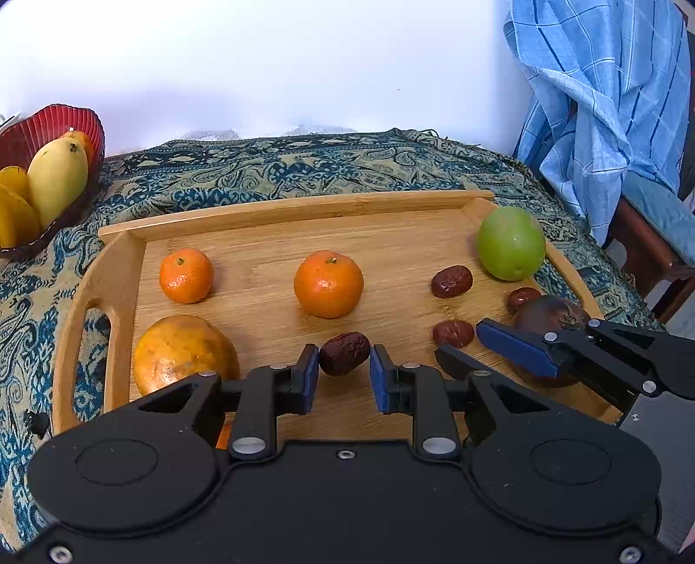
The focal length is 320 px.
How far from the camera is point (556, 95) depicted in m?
0.47

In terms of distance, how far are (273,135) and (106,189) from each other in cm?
28.4

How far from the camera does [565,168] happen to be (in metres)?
0.50

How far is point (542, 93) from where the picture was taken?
48.2 centimetres

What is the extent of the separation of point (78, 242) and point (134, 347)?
0.13 metres

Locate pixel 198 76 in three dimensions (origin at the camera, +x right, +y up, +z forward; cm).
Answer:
(-22.8, 30.5, 39.2)

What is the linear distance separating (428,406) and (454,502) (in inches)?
1.33

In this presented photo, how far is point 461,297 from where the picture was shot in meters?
0.23

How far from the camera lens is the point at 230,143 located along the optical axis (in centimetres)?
42.2

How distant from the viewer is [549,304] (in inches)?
6.89

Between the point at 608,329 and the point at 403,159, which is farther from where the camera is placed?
the point at 403,159

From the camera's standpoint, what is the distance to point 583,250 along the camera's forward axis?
0.33 m

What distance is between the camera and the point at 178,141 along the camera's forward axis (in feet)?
1.31

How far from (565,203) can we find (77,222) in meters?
0.71

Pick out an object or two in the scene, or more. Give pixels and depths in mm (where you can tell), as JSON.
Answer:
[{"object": "dark round fruit", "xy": [549, 316], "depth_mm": 169}, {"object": "green fruit", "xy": [510, 243], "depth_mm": 215}, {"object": "blue checked towel", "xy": [608, 108]}, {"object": "wooden tray", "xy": [260, 217], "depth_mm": 250}, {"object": "dark date", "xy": [345, 353], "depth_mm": 151}, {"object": "patterned cloth", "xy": [304, 165], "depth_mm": 355}]

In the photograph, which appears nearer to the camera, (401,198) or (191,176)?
(401,198)

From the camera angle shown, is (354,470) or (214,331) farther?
(214,331)

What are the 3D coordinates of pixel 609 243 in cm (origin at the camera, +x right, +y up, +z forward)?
(51.7, 6.2, 48.0)
